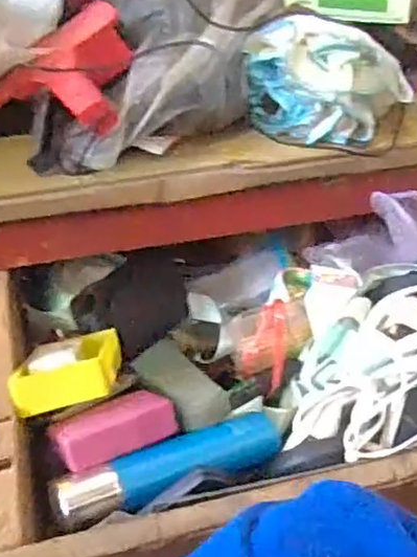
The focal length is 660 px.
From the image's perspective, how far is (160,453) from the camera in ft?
1.428

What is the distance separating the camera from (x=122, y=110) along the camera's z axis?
1.658 ft

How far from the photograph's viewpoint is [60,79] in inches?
20.61

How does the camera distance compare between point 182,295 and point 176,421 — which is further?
point 182,295

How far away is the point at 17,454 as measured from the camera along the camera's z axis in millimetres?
410

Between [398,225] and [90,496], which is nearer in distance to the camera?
[90,496]

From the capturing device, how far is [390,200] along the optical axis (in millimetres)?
566

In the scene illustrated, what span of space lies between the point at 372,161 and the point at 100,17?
252 mm

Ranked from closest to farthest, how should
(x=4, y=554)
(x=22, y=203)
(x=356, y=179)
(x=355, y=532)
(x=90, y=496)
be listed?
(x=355, y=532)
(x=4, y=554)
(x=90, y=496)
(x=22, y=203)
(x=356, y=179)

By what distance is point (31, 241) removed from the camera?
1.740 ft

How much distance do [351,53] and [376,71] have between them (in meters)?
0.039

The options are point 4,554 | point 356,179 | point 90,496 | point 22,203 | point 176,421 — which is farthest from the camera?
point 356,179

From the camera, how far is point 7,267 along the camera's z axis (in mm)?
531

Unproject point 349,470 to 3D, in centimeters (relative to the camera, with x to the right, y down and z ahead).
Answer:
(8.5, 11.5, 39.1)

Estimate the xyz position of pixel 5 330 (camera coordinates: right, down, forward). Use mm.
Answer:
(-147, 38, 488)

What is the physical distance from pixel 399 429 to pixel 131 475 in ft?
0.586

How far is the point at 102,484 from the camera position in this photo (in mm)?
410

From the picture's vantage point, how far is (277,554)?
18.8cm

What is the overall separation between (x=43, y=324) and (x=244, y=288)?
18.3cm

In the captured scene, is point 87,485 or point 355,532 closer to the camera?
point 355,532

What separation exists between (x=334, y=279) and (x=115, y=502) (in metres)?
0.231

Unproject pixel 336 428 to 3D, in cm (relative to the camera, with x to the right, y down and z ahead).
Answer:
(8.7, 10.2, 44.5)

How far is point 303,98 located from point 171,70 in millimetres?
108
